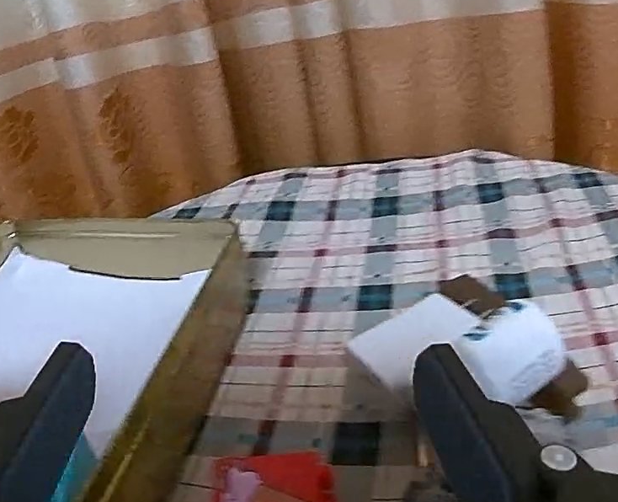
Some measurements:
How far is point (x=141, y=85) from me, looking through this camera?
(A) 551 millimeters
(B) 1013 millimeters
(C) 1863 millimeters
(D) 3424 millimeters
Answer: A
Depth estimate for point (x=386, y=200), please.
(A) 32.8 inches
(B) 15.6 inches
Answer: B
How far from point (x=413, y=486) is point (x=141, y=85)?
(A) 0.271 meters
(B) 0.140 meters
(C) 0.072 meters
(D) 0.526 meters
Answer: D
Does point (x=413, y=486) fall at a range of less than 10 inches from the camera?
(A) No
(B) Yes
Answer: B
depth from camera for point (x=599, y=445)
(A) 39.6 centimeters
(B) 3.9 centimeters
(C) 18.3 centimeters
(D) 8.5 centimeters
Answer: C
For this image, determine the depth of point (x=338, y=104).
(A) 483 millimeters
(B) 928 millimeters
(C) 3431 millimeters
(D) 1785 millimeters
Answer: A
